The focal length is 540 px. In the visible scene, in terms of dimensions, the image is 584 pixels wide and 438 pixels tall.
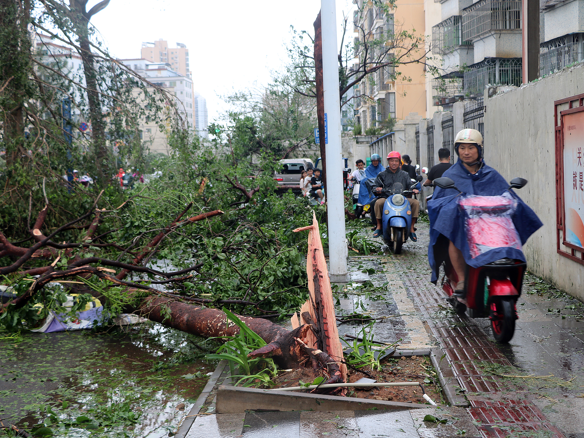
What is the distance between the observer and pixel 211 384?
4.49m

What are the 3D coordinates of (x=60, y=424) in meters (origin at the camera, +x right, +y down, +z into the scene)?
(-1.73, 1.53, 4.00)

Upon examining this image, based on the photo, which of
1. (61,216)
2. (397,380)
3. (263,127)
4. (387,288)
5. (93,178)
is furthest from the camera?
(263,127)

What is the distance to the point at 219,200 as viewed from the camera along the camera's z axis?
9.83 m

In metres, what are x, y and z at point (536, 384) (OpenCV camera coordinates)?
(1.83, 1.24, 4.05)

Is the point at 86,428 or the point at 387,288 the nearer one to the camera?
the point at 86,428

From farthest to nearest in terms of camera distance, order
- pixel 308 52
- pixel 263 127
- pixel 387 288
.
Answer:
pixel 263 127 → pixel 308 52 → pixel 387 288

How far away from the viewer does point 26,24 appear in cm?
1017

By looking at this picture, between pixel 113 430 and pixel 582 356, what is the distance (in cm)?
384

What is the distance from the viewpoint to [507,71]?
2754 cm

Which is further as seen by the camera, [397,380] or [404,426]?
[397,380]

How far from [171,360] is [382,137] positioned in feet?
72.6

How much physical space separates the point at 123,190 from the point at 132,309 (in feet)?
15.7

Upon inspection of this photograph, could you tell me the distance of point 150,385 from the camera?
15.9 ft

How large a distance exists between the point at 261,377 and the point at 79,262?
10.2ft

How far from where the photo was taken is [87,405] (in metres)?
4.38

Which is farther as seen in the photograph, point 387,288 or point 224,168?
point 224,168

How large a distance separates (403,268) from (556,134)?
3380mm

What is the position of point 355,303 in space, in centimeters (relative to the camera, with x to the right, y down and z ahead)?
(81, 108, 691)

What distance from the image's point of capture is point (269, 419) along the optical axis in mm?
3739

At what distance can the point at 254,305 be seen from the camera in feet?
20.1

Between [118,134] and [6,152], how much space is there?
307cm

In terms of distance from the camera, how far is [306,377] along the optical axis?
13.9 ft
